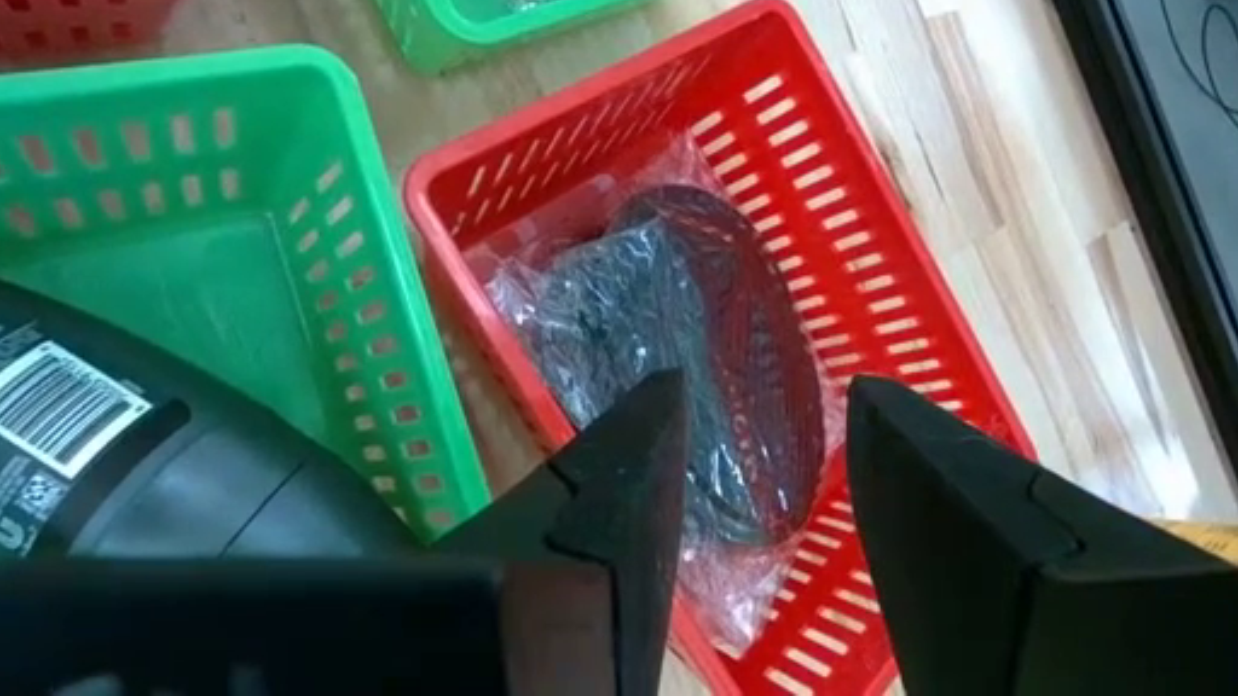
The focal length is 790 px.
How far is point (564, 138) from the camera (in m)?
0.18
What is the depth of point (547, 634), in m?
0.04
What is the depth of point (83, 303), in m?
0.16
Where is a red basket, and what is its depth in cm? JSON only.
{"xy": [731, 83], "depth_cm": 21.7}
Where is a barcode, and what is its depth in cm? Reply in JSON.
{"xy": [49, 404], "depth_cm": 13.0}
